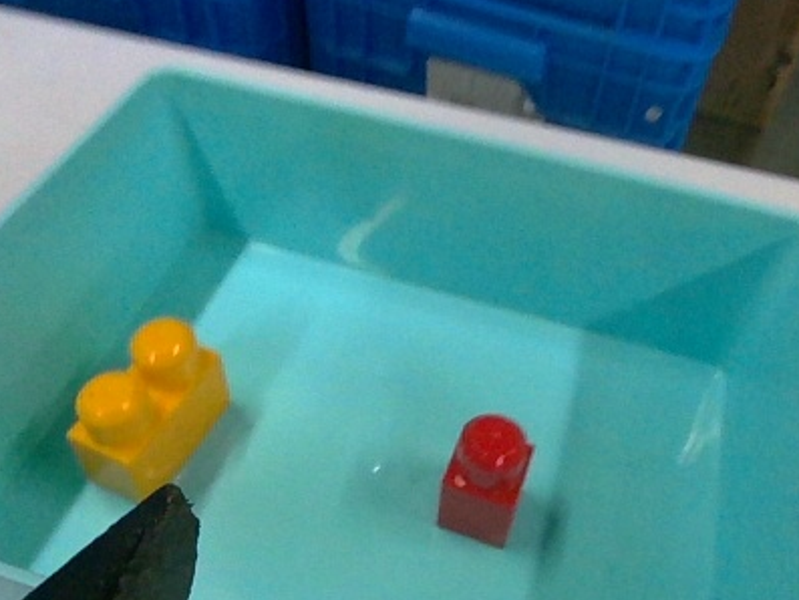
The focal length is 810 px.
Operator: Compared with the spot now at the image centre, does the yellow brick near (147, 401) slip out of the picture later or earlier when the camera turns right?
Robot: earlier
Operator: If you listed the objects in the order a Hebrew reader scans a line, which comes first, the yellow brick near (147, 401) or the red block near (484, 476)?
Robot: the red block
